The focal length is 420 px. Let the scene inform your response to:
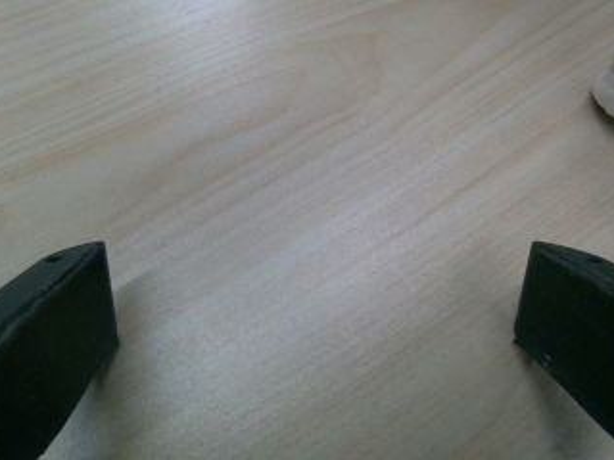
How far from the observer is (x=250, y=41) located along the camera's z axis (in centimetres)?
14.5

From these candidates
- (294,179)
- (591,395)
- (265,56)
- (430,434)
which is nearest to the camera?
(591,395)

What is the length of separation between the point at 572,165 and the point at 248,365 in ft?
0.36

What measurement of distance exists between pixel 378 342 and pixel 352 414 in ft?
0.06

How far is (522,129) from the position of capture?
0.441 ft

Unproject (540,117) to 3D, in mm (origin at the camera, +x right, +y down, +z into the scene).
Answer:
(73, -35, 137)

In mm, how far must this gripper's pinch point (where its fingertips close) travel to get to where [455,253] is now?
39

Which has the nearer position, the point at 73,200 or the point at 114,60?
the point at 73,200

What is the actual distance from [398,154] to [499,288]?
4.7cm

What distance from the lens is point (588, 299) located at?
0.07 m

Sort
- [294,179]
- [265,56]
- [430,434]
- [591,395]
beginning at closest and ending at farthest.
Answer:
1. [591,395]
2. [430,434]
3. [294,179]
4. [265,56]

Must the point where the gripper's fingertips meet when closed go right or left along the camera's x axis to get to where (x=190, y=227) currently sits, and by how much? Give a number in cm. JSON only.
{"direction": "left", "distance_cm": 3.2}

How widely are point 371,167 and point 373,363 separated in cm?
5.6

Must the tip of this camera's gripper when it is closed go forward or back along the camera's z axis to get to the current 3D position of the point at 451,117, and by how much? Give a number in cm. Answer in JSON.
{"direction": "forward", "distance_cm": 2.1}

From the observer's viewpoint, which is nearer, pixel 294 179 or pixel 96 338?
pixel 96 338

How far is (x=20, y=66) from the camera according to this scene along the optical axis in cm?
13.4

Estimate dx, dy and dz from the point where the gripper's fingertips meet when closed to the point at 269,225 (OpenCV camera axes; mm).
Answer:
(-10, -9, 0)

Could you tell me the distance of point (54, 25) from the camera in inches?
5.63

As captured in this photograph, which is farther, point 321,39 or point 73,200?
point 321,39

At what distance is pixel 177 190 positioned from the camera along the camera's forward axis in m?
0.12

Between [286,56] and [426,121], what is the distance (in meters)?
0.05

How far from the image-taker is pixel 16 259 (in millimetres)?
104

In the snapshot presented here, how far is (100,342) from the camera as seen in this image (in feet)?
0.25

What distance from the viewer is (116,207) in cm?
11.3

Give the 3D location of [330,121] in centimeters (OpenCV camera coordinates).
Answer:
(0.7, -3.4, 13.1)

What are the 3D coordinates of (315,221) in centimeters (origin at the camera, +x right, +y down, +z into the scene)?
(0.2, -0.2, 11.6)

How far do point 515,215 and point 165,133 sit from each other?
0.344 ft
